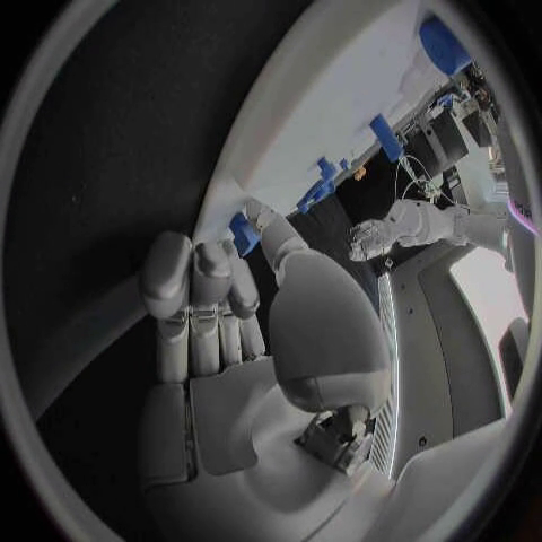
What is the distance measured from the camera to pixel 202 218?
0.306 ft

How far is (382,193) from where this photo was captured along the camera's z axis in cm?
180.2

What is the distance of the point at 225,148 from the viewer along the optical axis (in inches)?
2.52

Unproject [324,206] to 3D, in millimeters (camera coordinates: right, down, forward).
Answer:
(548, -489, 1338)

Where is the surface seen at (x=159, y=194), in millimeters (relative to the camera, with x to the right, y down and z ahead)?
(-51, -29, 59)

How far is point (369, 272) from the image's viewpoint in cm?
199.3

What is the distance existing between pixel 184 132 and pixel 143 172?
0.021 metres

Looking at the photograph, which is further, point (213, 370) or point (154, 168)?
point (213, 370)

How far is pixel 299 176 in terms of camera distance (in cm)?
11.0

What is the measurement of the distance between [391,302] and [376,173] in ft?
5.255

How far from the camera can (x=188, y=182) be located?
68 mm

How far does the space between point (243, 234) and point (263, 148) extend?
0.069 metres

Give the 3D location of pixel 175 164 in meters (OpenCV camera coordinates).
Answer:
(-0.040, -0.037, 0.054)

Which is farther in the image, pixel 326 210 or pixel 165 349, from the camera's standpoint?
pixel 326 210

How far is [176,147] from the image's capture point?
0.157ft

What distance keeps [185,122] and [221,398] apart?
4.06 inches

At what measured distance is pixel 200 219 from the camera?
0.311ft

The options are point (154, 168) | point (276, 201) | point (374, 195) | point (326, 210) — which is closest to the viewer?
point (154, 168)

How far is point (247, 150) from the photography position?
0.191ft

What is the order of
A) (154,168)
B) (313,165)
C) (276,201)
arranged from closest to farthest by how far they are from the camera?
(154,168)
(313,165)
(276,201)

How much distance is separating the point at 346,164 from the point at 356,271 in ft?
5.207
